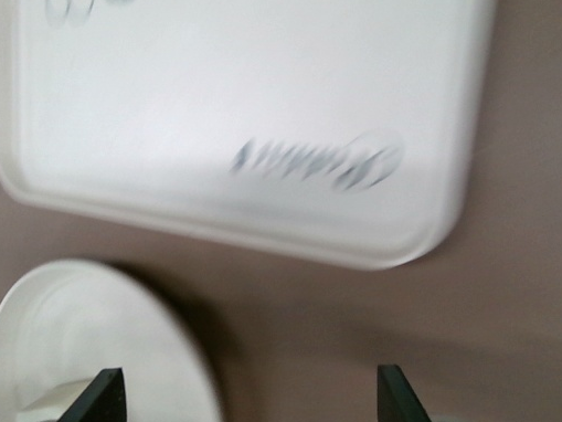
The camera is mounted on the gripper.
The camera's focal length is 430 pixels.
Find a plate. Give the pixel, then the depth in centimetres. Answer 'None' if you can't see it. 89,349, 29 centimetres
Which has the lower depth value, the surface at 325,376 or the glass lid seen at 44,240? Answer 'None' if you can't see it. None
